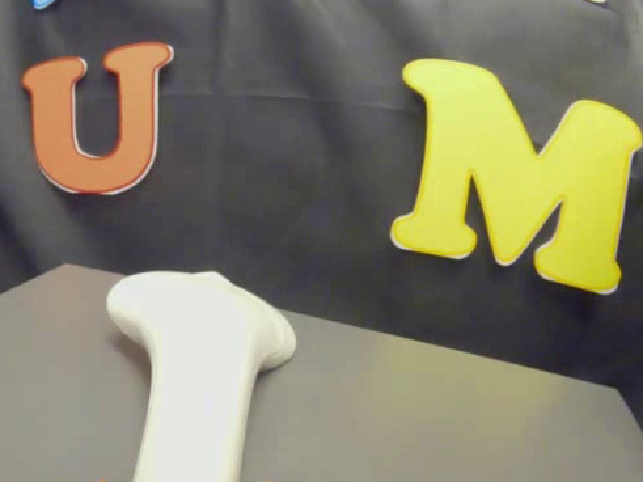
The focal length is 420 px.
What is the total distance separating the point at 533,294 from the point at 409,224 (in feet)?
0.725

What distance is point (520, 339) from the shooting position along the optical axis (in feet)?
1.915

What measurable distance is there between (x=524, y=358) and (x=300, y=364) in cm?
49.8

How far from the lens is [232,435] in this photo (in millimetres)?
132

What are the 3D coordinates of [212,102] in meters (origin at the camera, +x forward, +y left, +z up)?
(0.621, 0.152, 0.256)

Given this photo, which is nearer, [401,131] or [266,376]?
[266,376]

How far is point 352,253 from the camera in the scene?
61.7cm

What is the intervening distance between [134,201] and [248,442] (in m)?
0.612

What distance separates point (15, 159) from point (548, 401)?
95.8 centimetres

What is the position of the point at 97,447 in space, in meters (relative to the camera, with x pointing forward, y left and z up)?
(0.139, 0.092, -0.099)

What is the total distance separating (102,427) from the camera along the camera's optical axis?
0.153 m

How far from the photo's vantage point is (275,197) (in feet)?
2.056

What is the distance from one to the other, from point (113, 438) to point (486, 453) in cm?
19.2

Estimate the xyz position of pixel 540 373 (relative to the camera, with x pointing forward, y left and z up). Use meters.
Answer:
(0.297, -0.189, -0.106)

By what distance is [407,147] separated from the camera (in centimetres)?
57.3

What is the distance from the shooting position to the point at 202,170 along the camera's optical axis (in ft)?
2.110

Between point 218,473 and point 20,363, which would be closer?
point 218,473

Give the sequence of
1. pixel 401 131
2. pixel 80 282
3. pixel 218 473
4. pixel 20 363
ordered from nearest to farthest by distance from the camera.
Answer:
pixel 218 473 → pixel 20 363 → pixel 80 282 → pixel 401 131

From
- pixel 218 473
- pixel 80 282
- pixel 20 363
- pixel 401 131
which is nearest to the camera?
pixel 218 473

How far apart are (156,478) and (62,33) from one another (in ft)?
3.004

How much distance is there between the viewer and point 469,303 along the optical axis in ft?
1.941

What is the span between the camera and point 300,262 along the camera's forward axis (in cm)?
63.6

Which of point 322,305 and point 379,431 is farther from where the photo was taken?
point 322,305
